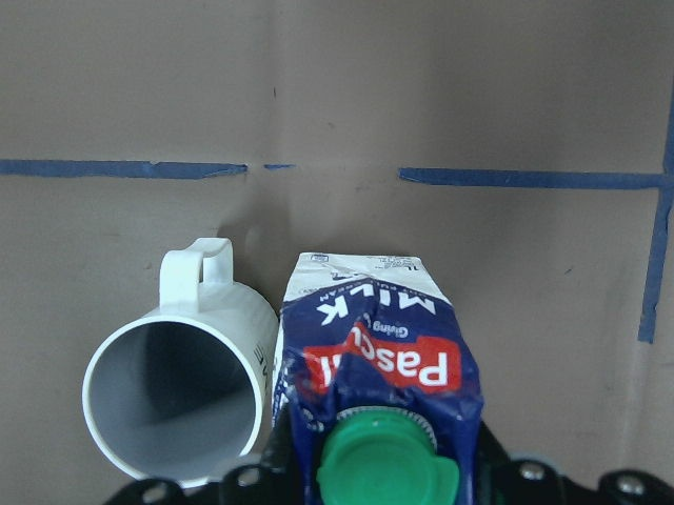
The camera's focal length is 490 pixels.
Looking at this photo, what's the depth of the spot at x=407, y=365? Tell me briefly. In this image, the depth of the spot at x=407, y=365 is roughly 14.1 centimeters.
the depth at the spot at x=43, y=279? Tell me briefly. The spot at x=43, y=279 has a depth from the camera of 31.1 centimeters.
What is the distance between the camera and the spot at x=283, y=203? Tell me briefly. Along the camera's viewing axis, the spot at x=283, y=203 is 30.3 centimeters out.
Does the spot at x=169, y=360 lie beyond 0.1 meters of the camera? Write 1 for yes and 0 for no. 1
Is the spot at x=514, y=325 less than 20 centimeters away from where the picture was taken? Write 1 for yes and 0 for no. 0
